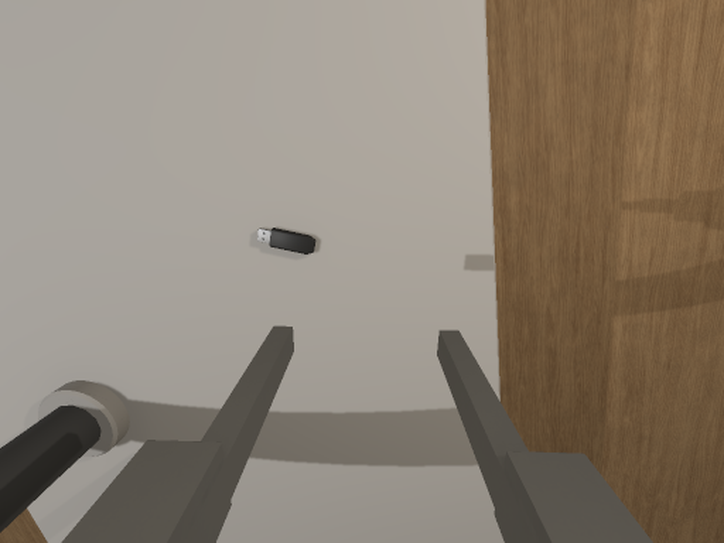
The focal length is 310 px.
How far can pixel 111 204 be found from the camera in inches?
11.27

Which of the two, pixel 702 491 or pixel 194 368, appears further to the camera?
pixel 702 491

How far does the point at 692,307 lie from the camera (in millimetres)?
930

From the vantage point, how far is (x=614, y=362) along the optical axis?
39.17 inches

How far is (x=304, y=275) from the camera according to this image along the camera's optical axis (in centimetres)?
29.5

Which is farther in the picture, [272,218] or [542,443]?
[542,443]

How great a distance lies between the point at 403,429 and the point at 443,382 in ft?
0.24

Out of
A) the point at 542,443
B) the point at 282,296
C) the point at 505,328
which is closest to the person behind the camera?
the point at 282,296

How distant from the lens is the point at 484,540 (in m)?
0.38

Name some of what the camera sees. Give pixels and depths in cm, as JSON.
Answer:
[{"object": "plug", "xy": [287, 241], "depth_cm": 27.9}]

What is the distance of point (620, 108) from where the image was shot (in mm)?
793

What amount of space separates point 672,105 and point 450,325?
3.223ft

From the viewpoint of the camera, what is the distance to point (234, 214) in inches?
11.11

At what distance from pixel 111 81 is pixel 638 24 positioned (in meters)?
1.10

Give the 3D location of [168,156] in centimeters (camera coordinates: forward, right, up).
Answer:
(27.1, -17.1, 10.2)

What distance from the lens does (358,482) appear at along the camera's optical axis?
36.5 cm

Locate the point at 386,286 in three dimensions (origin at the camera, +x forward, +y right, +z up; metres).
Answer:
(0.294, 0.024, -0.014)

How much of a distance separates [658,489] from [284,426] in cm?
154.6
